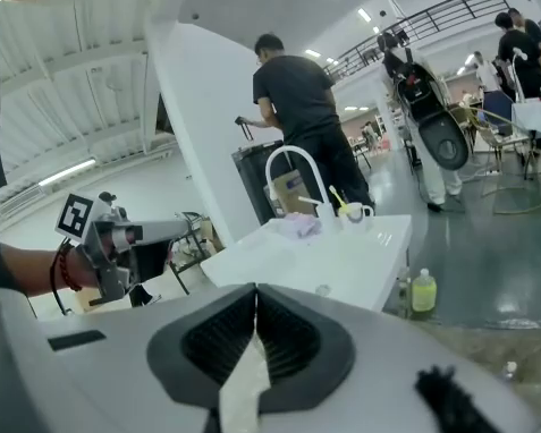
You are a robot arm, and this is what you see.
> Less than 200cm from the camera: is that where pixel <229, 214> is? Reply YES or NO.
YES
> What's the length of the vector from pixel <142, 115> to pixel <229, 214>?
Approximately 213.3cm
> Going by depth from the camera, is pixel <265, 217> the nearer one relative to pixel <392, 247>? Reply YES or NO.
NO
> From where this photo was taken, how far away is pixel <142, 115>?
Approximately 172.3cm
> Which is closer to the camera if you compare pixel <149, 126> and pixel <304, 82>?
Pixel <304, 82>
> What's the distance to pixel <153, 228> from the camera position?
Approximately 19.9cm
